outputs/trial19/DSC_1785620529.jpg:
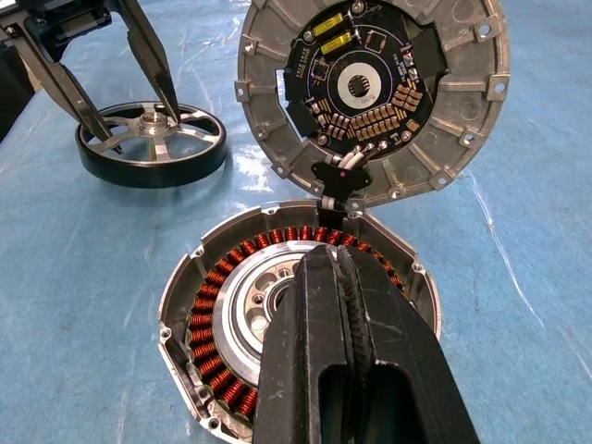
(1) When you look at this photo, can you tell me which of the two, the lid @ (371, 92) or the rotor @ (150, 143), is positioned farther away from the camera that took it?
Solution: The rotor
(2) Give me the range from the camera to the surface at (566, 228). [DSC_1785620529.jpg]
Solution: About 6.8 inches
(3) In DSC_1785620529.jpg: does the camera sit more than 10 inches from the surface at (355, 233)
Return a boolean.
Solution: False
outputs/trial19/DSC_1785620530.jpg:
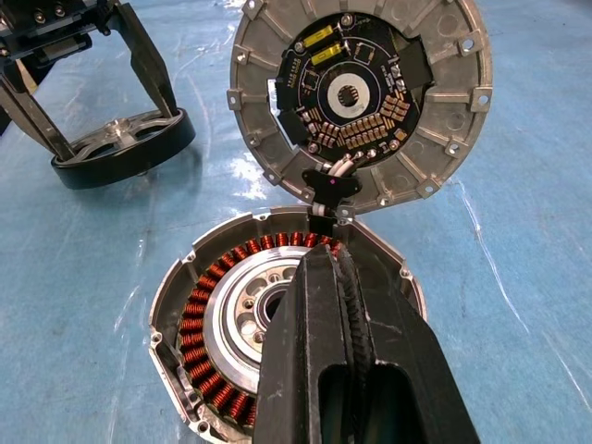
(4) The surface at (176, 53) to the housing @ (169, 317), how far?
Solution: About 12.4 inches
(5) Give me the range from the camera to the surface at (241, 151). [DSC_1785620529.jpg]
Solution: About 9.4 inches
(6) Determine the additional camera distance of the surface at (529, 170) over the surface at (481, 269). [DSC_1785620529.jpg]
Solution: About 1.6 inches
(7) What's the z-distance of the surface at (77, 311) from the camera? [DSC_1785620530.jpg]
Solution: About 6.6 inches
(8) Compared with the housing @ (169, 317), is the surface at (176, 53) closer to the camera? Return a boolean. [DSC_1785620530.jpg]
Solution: False
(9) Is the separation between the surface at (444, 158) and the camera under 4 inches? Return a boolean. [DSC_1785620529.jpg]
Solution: False
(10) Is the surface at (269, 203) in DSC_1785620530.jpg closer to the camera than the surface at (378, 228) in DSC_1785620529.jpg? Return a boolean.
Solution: False
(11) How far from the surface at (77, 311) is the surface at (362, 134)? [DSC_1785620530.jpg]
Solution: About 5.8 inches
